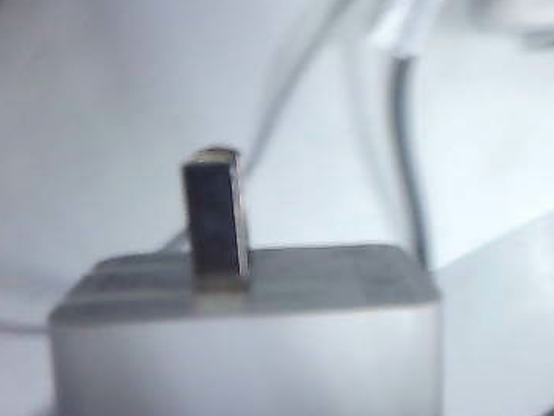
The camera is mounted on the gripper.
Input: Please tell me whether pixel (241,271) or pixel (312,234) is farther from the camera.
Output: pixel (312,234)
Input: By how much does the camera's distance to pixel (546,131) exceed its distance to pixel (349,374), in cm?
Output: 27.1
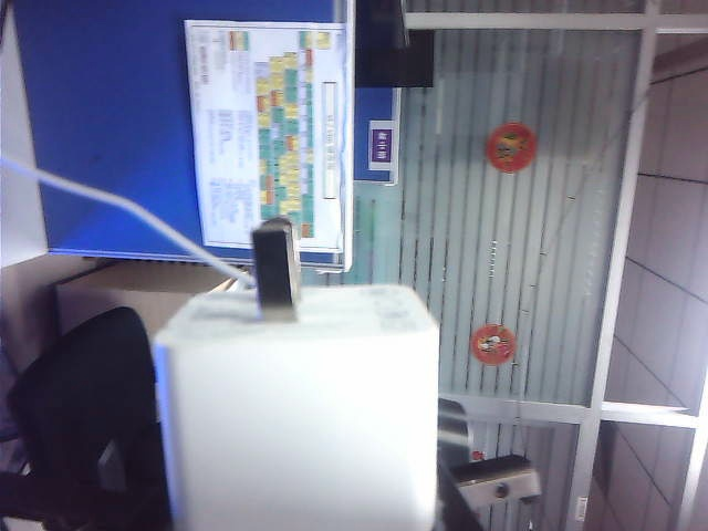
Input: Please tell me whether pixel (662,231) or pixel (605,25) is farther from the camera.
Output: pixel (662,231)
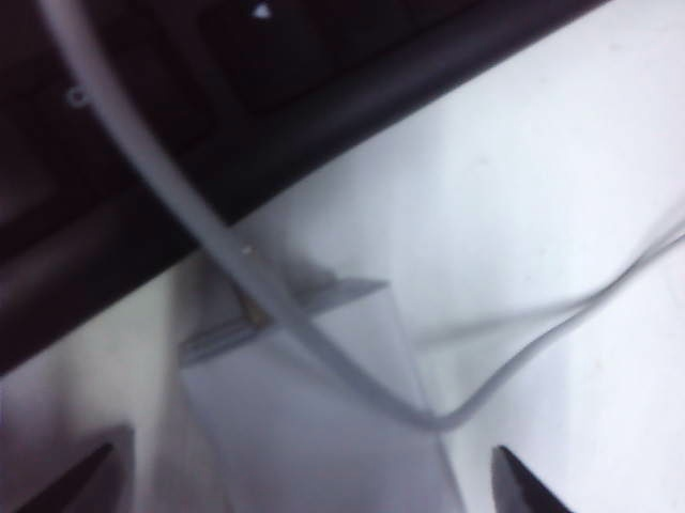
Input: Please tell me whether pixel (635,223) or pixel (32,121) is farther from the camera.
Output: pixel (635,223)
